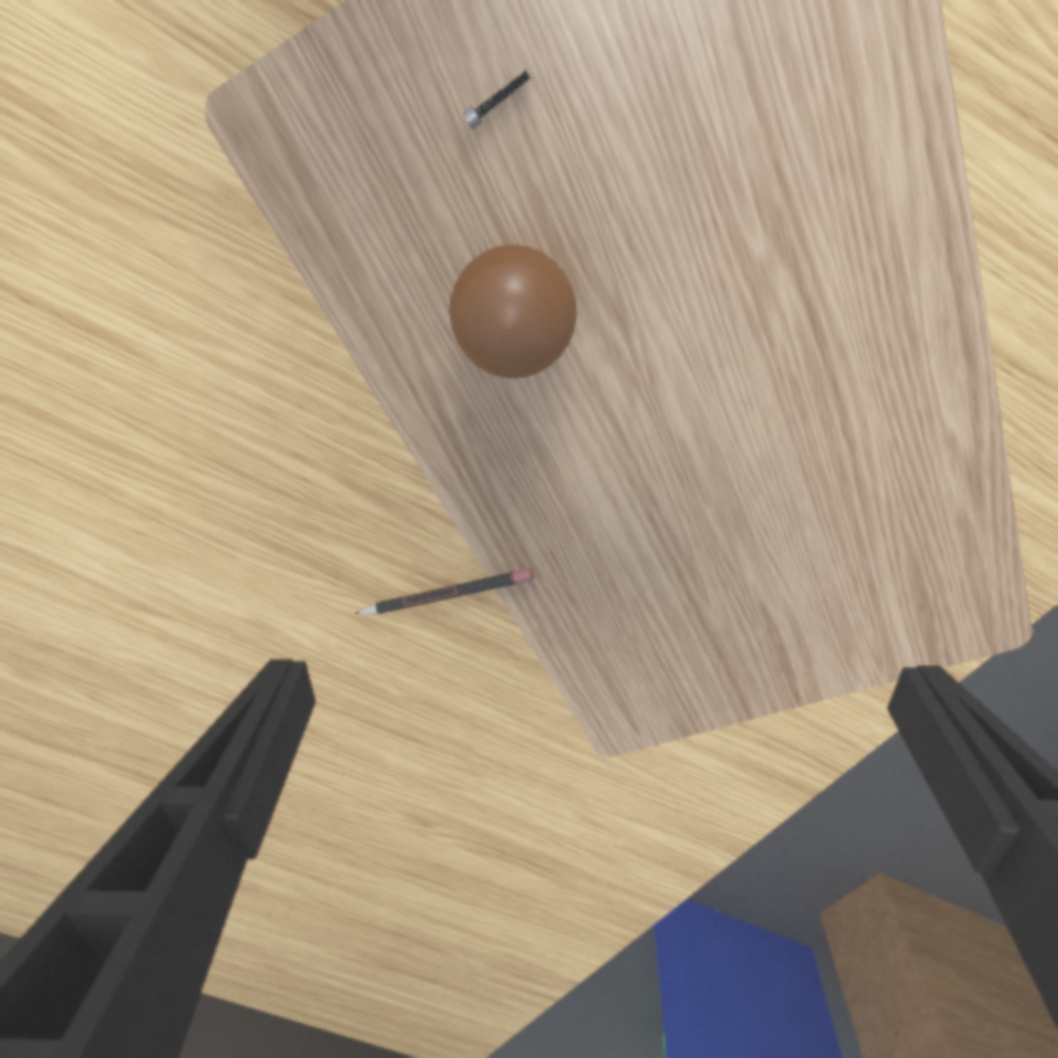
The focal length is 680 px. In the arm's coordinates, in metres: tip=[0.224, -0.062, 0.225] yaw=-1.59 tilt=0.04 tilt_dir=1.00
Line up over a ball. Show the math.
Ball: at (512, 310)
Going straight down, the gripper lands at: (584, 308)
Offset right in the image ≈ -0.031 m
Offset up in the image ≈ 0.012 m
Image right, in the arm's axes = (cos(yaw), sin(yaw)) = (cos(-1.59), sin(-1.59)) = (-0.019, -1.000)
Image up, in the arm's axes = (-sin(yaw), cos(yaw)) = (1.000, -0.019)
Move = offset right * image right + offset up * image up = -0.031 * (-0.019, -1.000) + 0.012 * (1.000, -0.019) = (0.013, 0.031) m
Target = tip + move = (0.224, -0.062) + (0.013, 0.031) = (0.237, -0.031) m
Distance to move = sqrt(0.013^2 + 0.031^2) = 0.034 m
Lined up to begin with (within 0.02 m)? 0.034 >= 0.02, so no
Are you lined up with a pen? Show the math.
Pen: at (450, 592)
Going straight down, the gripper lands at: (584, 308)
Offset right in the image ≈ -0.078 m
Offset up in the image ≈ -0.174 m
Image right, in the arm's axes = (cos(yaw), sin(yaw)) = (cos(-1.59), sin(-1.59)) = (-0.019, -1.000)
Image up, in the arm's axes = (-sin(yaw), cos(yaw)) = (1.000, -0.019)
Move = offset right * image right + offset up * image up = -0.078 * (-0.019, -1.000) + (-0.174) * (1.000, -0.019) = (-0.173, 0.081) m
Target = tip + move = (0.224, -0.062) + (-0.173, 0.081) = (0.051, 0.019) m
Distance to move = sqrt((-0.173)^2 + 0.081^2) = 0.191 m
Lined up (within 0.02 m)? 0.191 >= 0.02, so no
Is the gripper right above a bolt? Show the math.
Bolt: at (494, 101)
Going straight down, the gripper lands at: (584, 308)
Offset right in the image ≈ -0.043 m
Offset up in the image ≈ 0.087 m
Image right, in the arm's axes = (cos(yaw), sin(yaw)) = (cos(-1.59), sin(-1.59)) = (-0.019, -1.000)
Image up, in the arm's axes = (-sin(yaw), cos(yaw)) = (1.000, -0.019)
Move = offset right * image right + offset up * image up = -0.043 * (-0.019, -1.000) + 0.087 * (1.000, -0.019) = (0.088, 0.041) m
Target = tip + move = (0.224, -0.062) + (0.088, 0.041) = (0.312, -0.021) m
Distance to move = sqrt(0.088^2 + 0.041^2) = 0.097 m
Lined up (within 0.02 m)? 0.097 >= 0.02, so no
